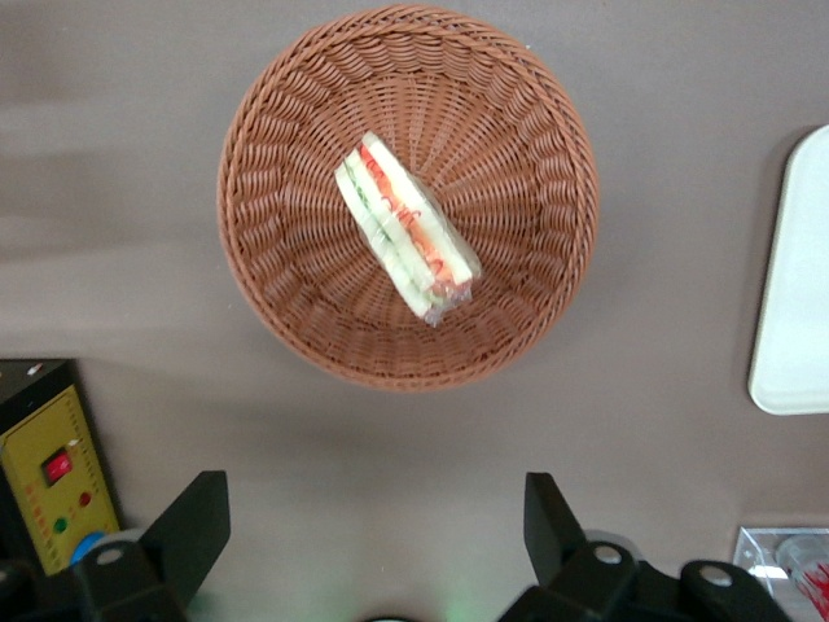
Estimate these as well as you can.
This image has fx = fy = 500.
Prompt: For the gripper to line up with the round reddish-brown wicker basket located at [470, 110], what vertical move in the gripper's own frame is needed?
Response: In the end effector frame, the vertical misalignment between the approach axis and the round reddish-brown wicker basket is 6.9in up.

Prompt: How far must I push the gripper forward so the fingertips line up with the round reddish-brown wicker basket?
Response: The axial distance from the jaws to the round reddish-brown wicker basket is 10.4in.

Prompt: Estimate how far the round reddish-brown wicker basket sits to the left or right of the gripper tips.
Response: Measured sideways from the fingers, the position of the round reddish-brown wicker basket is 2.2in right.

